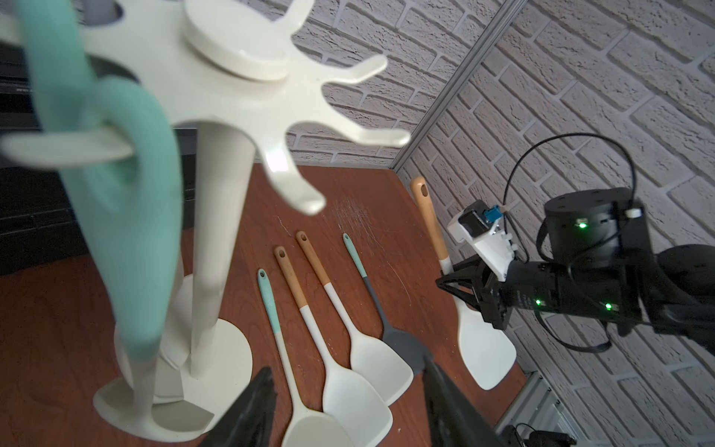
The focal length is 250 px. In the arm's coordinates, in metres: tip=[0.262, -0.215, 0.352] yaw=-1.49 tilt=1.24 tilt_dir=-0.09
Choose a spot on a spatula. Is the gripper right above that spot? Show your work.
Spatula: at (353, 404)
Where the gripper would land: (232, 439)
Error right in the picture ≈ 0.167 m
Error up in the picture ≈ 0.046 m
Picture right, in the arm's axes = (cos(yaw), sin(yaw)) = (cos(-1.49), sin(-1.49)) = (0.081, -0.997)
Picture up, in the arm's axes = (-sin(yaw), cos(yaw)) = (0.997, 0.081)
Move = error right × picture right + error up × picture up = 0.167 × (0.081, -0.997) + 0.046 × (0.997, 0.081) = (0.059, -0.163) m
Goal = tip + move = (0.262, -0.215) + (0.059, -0.163) = (0.321, -0.378) m
Length of the move = √(0.059² + (-0.163)²) = 0.173 m
Lined up (within 0.02 m)? 0.173 ≥ 0.02, so no
